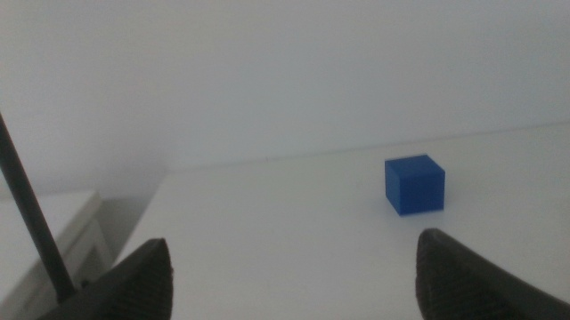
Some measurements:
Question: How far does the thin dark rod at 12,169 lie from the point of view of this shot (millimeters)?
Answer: The depth of the thin dark rod at 12,169 is 363 mm.

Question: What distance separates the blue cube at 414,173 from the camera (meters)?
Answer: Relative to the camera, the blue cube at 414,173 sits at a depth of 0.426 m.

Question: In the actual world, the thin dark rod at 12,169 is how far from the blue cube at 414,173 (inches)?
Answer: The vector from the thin dark rod at 12,169 to the blue cube at 414,173 has a length of 15.2 in.

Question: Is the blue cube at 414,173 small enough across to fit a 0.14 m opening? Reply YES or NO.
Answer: YES.

